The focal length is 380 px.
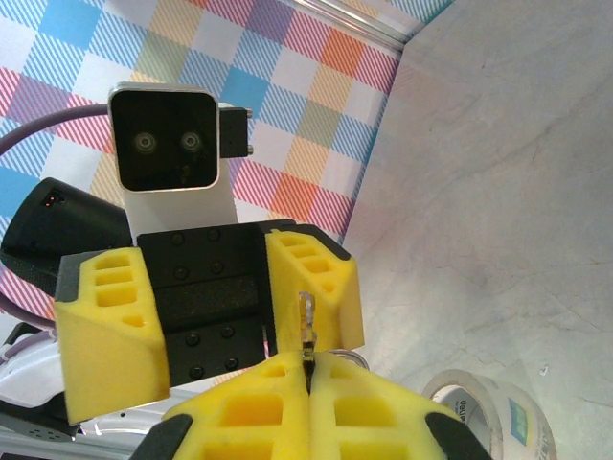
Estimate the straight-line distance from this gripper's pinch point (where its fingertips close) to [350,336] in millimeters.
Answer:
26

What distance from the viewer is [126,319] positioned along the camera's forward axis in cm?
9.9

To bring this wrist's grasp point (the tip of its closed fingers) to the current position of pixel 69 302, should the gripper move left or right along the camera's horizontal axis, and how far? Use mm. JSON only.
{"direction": "left", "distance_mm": 66}

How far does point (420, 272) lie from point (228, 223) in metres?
0.369

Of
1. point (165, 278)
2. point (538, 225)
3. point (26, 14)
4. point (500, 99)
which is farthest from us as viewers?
point (26, 14)

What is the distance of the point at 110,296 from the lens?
11.1 cm

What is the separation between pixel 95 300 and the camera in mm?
106

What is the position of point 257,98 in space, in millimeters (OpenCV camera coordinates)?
(-97, -287, 810)

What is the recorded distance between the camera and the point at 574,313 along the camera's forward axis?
28.6 cm

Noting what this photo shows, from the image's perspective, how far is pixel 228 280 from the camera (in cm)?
17.5

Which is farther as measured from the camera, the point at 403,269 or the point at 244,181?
the point at 244,181

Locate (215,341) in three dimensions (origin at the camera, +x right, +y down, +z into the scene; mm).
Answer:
(-39, 50, 170)

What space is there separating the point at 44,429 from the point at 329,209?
625 mm

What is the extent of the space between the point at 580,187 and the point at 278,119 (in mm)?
619

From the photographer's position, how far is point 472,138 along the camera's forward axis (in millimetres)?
481

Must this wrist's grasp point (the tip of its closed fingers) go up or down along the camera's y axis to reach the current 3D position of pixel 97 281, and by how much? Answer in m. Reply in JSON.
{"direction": "up", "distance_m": 0.019}

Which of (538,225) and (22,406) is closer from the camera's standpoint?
(538,225)

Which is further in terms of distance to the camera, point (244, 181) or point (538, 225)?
point (244, 181)

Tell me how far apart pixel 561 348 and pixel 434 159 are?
333 mm

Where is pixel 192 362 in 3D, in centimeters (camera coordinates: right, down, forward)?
(-4.8, 5.8, 16.5)

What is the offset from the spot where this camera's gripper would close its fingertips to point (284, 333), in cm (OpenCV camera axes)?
(-0.8, 0.6, 6.1)

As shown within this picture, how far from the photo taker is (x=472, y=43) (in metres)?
0.559

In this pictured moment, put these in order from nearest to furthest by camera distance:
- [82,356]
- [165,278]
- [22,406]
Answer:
1. [82,356]
2. [165,278]
3. [22,406]

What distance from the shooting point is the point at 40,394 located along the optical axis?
0.361 m

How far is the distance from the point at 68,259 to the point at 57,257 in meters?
0.101

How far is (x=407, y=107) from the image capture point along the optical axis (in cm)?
70.7

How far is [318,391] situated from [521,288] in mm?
332
